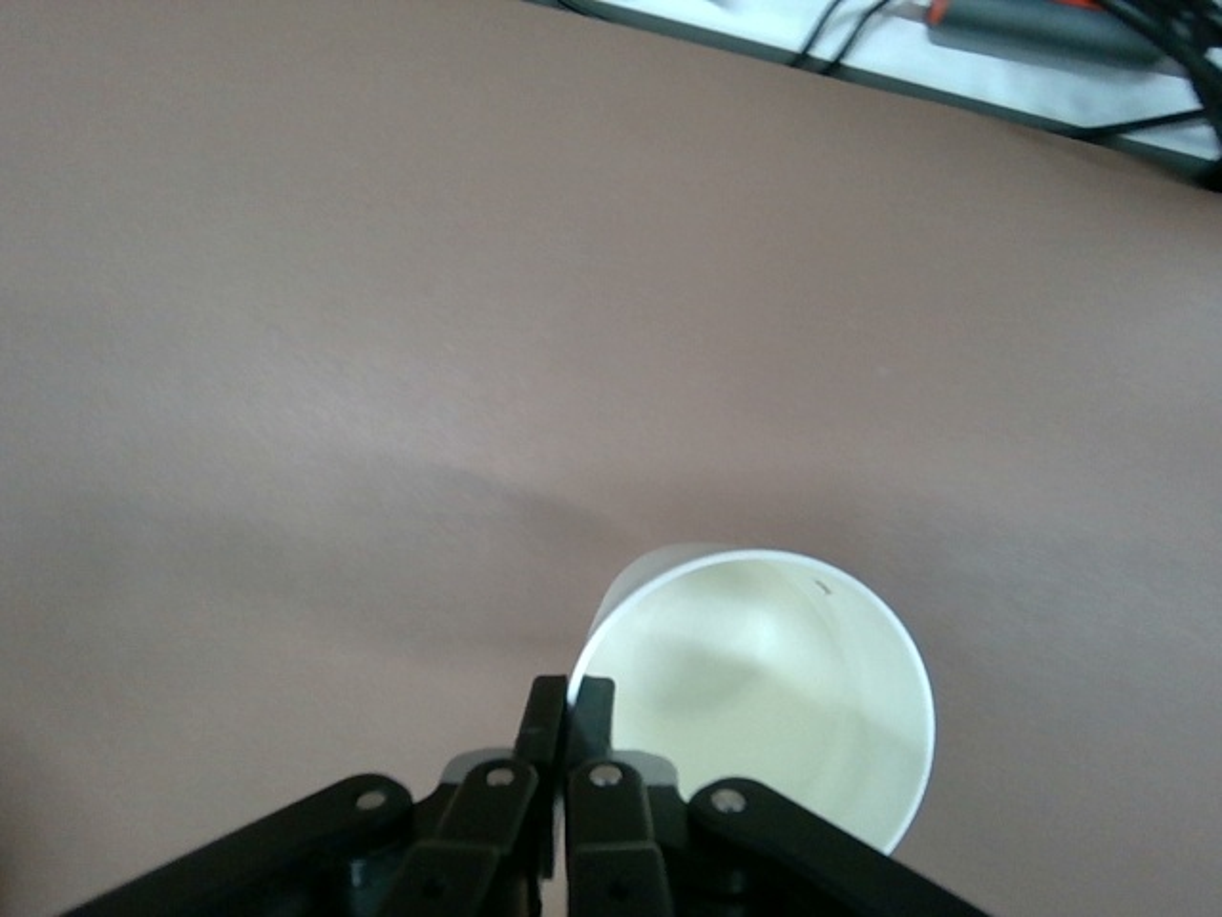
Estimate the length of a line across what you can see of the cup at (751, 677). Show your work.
Real size ≈ 7.3 cm
Endpoints: (590, 630), (935, 731)
Size in pixels = sqrt((935 - 590)^2 + (731 - 630)^2) = 359 px
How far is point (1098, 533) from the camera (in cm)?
30.1
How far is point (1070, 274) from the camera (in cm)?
30.4
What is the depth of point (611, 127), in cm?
30.3
